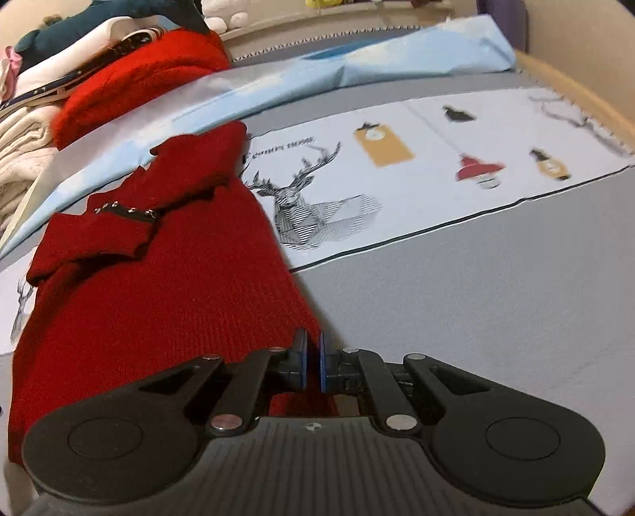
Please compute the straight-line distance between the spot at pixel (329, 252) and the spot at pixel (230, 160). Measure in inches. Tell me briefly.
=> About 8.9 inches apart.
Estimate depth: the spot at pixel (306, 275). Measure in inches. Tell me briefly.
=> 11.8 inches or so.
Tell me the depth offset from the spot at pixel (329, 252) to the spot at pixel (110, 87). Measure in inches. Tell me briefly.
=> Looks like 8.8 inches.
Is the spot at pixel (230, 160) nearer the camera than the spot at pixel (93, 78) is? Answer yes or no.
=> yes
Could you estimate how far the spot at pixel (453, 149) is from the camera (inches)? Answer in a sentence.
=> The camera is 14.8 inches from the spot at pixel (453, 149).
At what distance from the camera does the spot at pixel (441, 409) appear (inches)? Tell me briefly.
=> 2.4 inches, roughly.
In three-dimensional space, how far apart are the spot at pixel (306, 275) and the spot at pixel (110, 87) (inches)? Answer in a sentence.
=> I'd say 29.5 inches.
